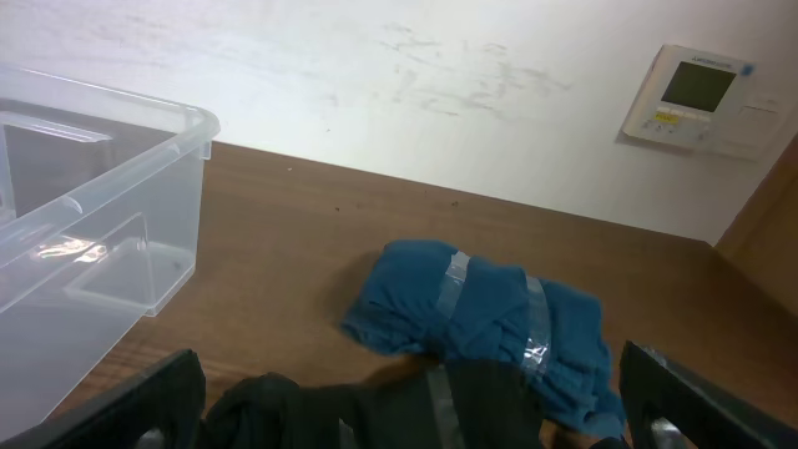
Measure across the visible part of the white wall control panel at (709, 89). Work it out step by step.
Physical size ≈ 12.4 cm
Edges: (696, 148), (717, 56)
Apparent size = sqrt((717 - 696)^2 + (148 - 56)^2) = 94 px
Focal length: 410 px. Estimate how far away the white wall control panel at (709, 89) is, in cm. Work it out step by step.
Distance from the camera = focal length * physical size / apparent size = 410 * 12.4 / 94 = 54.1 cm
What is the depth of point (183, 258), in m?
0.333
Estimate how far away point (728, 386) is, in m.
0.374
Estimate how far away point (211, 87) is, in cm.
57.3
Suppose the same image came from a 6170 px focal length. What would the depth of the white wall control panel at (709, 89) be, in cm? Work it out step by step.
Distance from the camera = focal length * physical size / apparent size = 6170 * 12.4 / 94 = 813.9 cm
